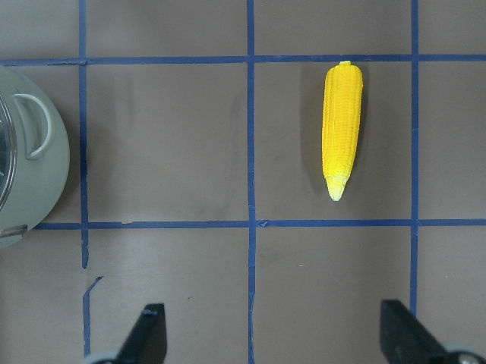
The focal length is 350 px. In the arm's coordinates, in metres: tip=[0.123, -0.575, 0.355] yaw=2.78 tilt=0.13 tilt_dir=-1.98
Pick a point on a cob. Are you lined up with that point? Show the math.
Cob: pixel (343, 85)
Spot straight below the gripper: (254, 229)
Gap right in the picture ~ 0.120 m
Gap up in the picture ~ 0.192 m
Picture right, in the arm's axes = (cos(yaw), sin(yaw)) = (cos(2.78), sin(2.78)) = (-0.935, 0.354)
Picture up, in the arm's axes = (-sin(yaw), cos(yaw)) = (-0.354, -0.935)
Move = gap right * picture right + gap up * picture up = 0.120 * (-0.935, 0.354) + 0.192 * (-0.354, -0.935) = (-0.180, -0.137) m
Goal = tip + move = (0.123, -0.575) + (-0.180, -0.137) = (-0.057, -0.712) m
Length of the move = sqrt((-0.180)**2 + (-0.137)**2) = 0.226 m
Lined up (within 0.02 m)? 0.226 >= 0.02, so no
